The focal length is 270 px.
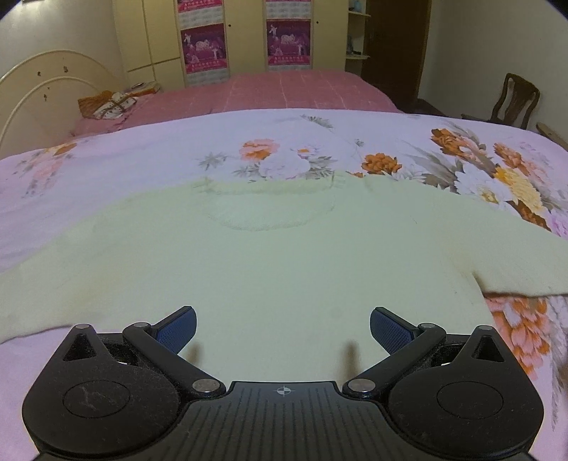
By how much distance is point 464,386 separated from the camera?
0.167 feet

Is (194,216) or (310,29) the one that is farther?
(310,29)

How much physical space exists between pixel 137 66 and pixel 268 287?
269.0 cm

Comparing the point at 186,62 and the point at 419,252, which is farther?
the point at 186,62

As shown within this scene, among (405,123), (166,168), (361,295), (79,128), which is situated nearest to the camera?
(361,295)

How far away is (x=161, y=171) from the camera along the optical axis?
0.333m

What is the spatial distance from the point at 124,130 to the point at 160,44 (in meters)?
2.161

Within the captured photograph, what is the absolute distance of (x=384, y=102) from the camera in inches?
49.02

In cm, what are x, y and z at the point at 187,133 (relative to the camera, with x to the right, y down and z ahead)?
(-16.6, -19.2, 40.6)

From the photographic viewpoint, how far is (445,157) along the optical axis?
0.364m

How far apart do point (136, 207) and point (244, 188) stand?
5.37 inches

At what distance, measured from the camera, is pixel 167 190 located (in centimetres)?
30.5

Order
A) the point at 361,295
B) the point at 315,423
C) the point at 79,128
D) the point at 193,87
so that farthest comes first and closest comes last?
the point at 193,87 → the point at 79,128 → the point at 361,295 → the point at 315,423

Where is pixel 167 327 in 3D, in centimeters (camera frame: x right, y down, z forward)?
(-5.1, 3.6, 10.3)

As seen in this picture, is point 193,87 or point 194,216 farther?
point 193,87

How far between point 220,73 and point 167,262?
2.458m

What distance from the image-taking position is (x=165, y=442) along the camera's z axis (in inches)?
1.52

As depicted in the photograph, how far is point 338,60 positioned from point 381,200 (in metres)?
2.532

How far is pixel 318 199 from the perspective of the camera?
28.7 cm

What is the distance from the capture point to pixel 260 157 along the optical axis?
34.8cm

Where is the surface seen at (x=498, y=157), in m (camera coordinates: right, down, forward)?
(0.425, -0.174, 0.379)

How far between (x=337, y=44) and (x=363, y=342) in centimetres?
268.9

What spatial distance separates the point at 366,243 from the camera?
9.64 inches
